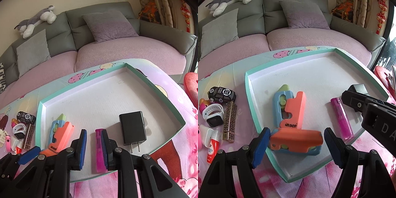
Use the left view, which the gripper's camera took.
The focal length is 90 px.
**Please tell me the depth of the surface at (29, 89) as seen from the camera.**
Depth: 42.4 cm.

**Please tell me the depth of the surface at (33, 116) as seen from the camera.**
Depth: 23.8 cm.

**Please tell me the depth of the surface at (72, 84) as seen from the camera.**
Depth: 25.6 cm.

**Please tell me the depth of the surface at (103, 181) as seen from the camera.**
Depth: 11.0 cm.

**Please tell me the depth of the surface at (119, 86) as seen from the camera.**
Depth: 24.4 cm.

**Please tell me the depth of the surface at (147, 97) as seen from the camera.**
Depth: 20.1 cm.

